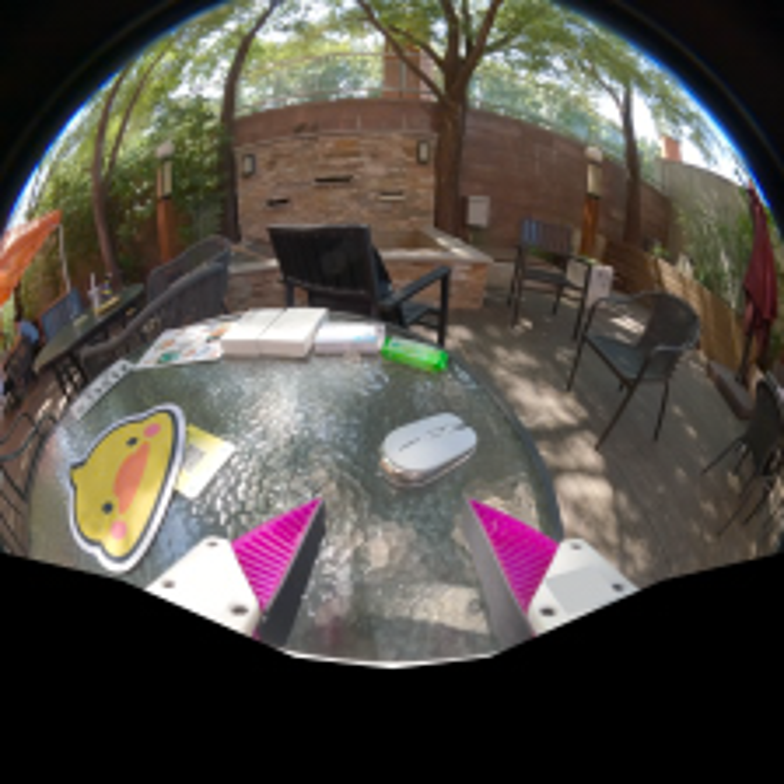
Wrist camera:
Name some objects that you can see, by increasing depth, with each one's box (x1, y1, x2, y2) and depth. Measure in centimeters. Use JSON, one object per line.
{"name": "white computer mouse", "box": [382, 413, 476, 483], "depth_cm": 27.3}
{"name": "green plastic bottle", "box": [382, 336, 448, 371], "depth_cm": 41.8}
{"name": "white box", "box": [220, 308, 284, 357], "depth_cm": 43.6}
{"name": "white box", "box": [256, 308, 329, 357], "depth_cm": 44.3}
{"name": "white box", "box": [315, 322, 385, 354], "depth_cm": 45.1}
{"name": "black patio chair", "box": [80, 262, 228, 382], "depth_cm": 74.4}
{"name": "black patio chair", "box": [270, 224, 452, 346], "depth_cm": 90.7}
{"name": "black patio chair", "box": [144, 234, 231, 304], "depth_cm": 174.6}
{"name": "black patio chair", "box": [508, 217, 588, 340], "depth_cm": 214.9}
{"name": "white box", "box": [466, 196, 490, 228], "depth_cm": 369.1}

